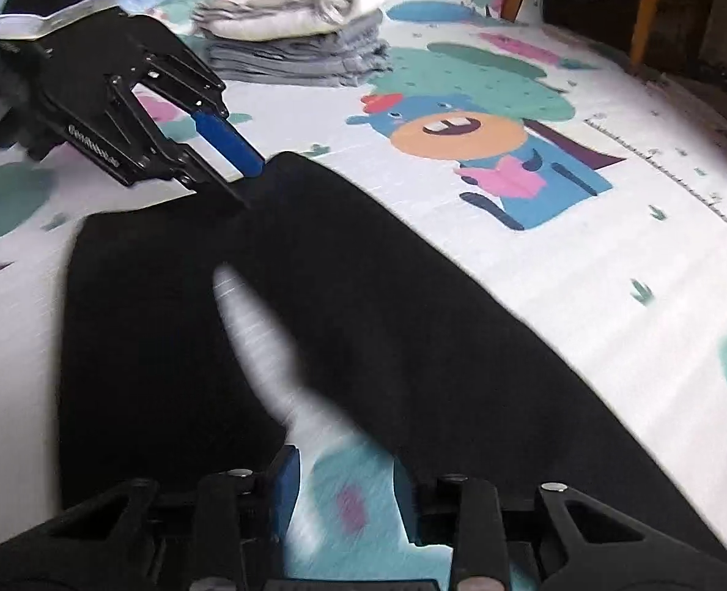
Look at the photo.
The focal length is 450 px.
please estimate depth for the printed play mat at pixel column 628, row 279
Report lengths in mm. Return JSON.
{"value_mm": 310}
